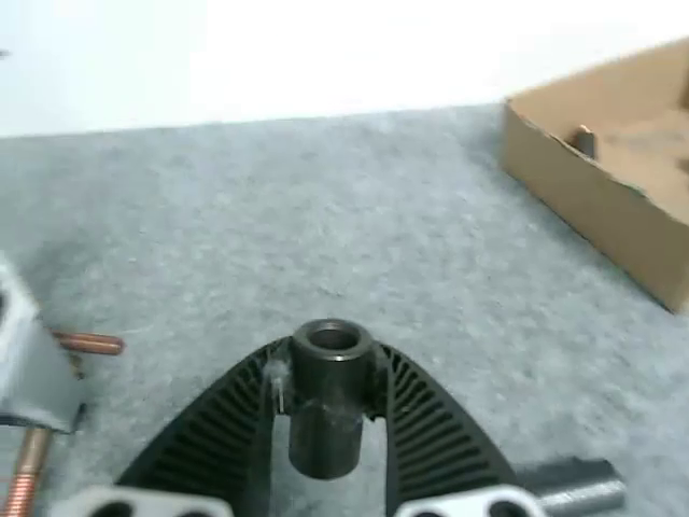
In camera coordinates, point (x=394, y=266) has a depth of 28.3 centimeters.
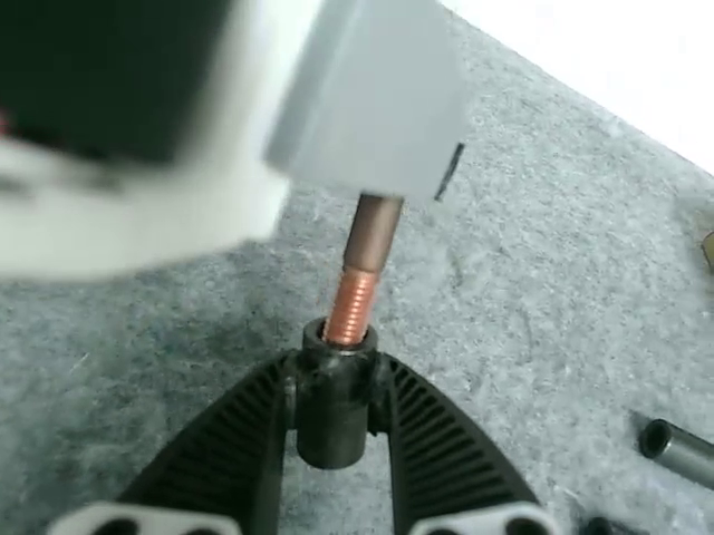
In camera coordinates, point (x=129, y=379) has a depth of 16.4 centimeters.
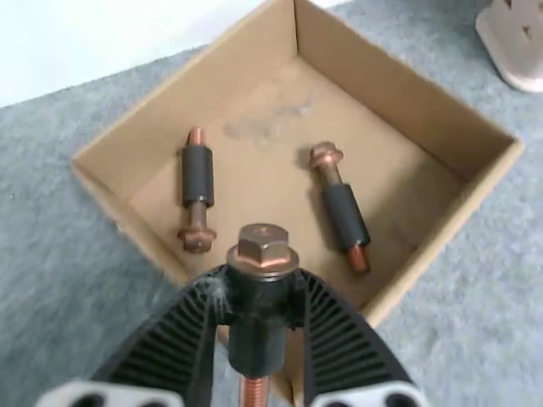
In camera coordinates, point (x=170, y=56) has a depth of 26.8 centimeters.
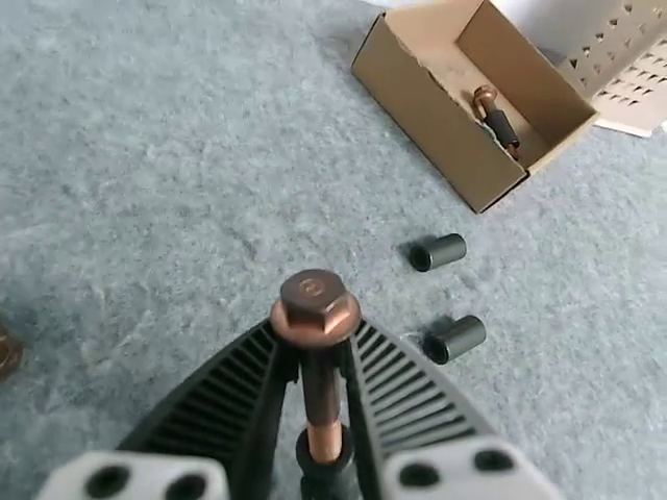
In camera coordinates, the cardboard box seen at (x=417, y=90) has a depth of 33.0 centimeters.
